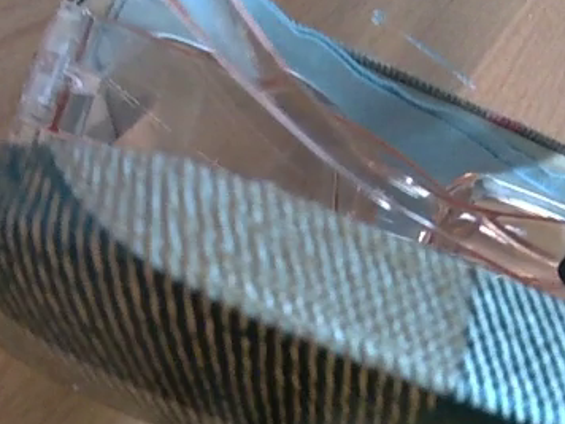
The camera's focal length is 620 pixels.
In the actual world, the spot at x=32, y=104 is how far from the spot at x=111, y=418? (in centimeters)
6.1 cm
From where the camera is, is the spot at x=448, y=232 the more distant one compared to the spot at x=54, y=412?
yes
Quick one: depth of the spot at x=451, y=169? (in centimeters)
15.4 cm
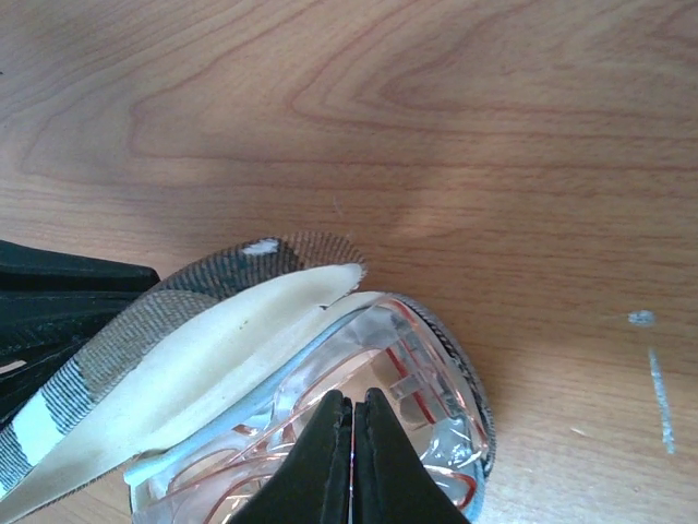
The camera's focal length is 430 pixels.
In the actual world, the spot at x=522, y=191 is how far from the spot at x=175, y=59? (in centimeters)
14.4 cm
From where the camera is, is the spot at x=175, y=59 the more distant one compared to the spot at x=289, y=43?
yes
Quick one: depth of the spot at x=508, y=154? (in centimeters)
10.8 cm
